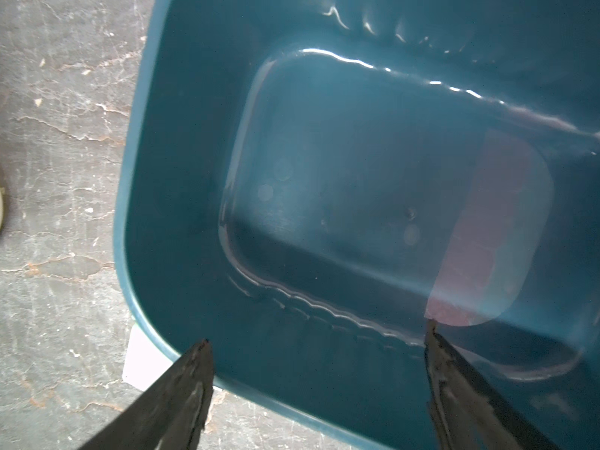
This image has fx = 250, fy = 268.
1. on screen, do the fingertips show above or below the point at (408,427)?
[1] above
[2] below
1
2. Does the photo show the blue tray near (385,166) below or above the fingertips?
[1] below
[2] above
2
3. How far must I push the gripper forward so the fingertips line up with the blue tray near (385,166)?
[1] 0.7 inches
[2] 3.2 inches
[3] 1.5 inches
2
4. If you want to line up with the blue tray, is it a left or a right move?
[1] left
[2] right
2
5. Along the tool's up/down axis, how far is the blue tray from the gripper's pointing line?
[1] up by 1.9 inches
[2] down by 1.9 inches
1
